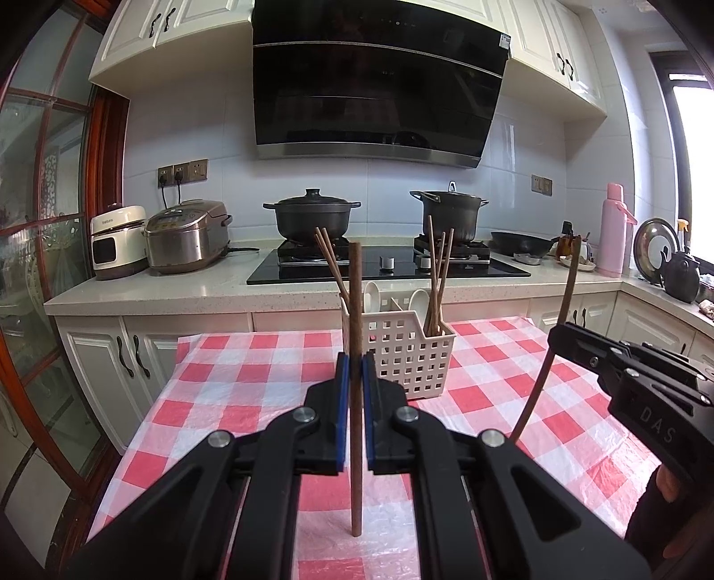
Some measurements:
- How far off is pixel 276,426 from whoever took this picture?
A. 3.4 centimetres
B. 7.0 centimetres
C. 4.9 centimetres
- B. 7.0 centimetres
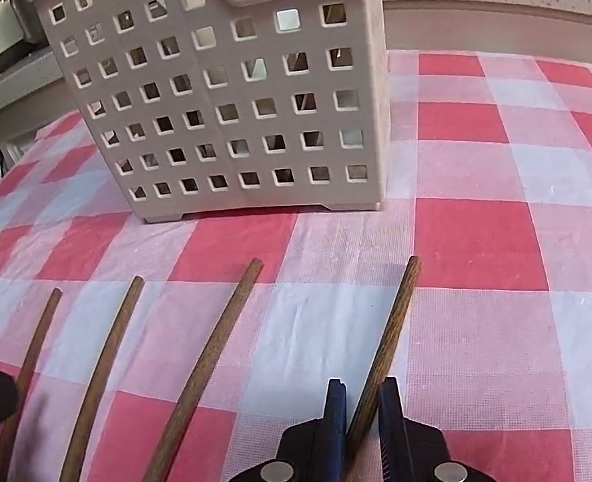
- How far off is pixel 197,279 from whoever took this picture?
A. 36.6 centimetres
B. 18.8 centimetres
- B. 18.8 centimetres
